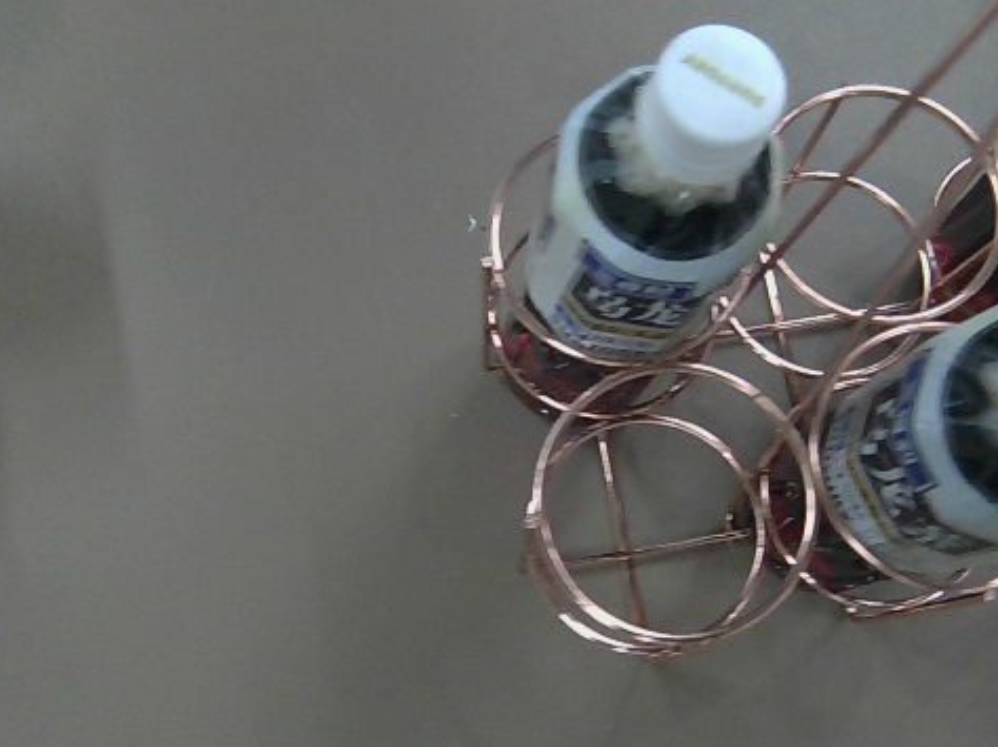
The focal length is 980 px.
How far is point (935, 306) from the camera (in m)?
0.407
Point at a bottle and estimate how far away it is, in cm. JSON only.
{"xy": [666, 173], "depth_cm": 22.7}
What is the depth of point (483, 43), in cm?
45.9
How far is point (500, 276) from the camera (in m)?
0.318
